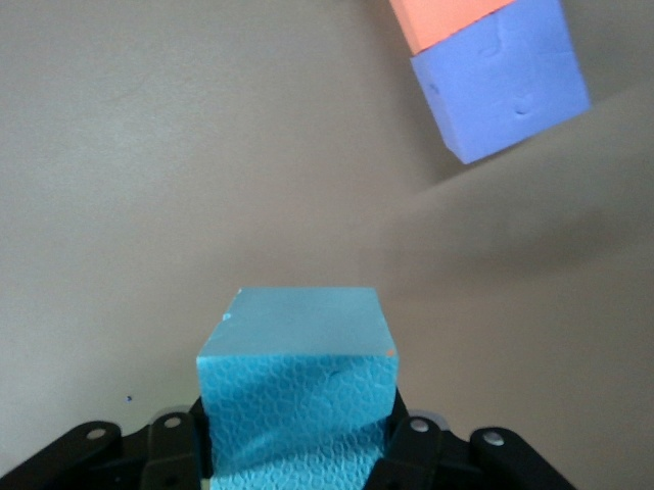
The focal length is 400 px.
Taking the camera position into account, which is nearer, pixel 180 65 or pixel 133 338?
pixel 180 65

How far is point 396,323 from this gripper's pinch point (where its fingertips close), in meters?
0.157

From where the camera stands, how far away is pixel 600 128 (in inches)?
9.33

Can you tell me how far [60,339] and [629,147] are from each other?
0.470 m

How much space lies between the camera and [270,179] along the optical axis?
276 millimetres

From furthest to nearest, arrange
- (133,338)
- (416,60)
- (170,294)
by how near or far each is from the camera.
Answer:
(133,338) > (170,294) > (416,60)

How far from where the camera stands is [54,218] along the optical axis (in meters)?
0.311

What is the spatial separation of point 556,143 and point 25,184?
380 millimetres

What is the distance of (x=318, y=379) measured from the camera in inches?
4.52

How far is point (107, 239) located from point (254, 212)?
126 mm

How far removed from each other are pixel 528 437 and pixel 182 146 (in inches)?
14.32

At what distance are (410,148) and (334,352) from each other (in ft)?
0.585

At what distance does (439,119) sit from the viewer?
8.74 inches

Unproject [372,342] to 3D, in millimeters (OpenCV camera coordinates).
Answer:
(13, 29, 122)

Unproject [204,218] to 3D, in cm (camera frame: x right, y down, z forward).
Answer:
(-9.3, -2.3, 29.4)

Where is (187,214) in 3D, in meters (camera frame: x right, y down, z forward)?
(-0.106, -0.026, 0.295)

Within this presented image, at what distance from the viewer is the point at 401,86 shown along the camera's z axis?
0.795 feet

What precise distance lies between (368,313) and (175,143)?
20.2 centimetres

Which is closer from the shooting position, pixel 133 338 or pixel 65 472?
pixel 65 472

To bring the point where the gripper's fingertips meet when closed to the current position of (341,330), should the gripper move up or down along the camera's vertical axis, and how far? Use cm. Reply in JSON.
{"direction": "up", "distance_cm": 3.6}

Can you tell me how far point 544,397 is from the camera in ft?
1.045

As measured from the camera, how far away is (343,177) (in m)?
0.269

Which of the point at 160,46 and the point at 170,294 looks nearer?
the point at 160,46

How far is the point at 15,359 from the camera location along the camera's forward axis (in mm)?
379

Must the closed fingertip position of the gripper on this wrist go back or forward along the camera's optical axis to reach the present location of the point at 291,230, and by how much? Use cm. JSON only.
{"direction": "forward", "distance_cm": 12.5}

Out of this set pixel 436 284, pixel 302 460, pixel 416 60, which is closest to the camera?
pixel 302 460

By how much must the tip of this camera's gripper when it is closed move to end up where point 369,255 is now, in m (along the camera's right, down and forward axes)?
(0.039, -0.058, 0.125)
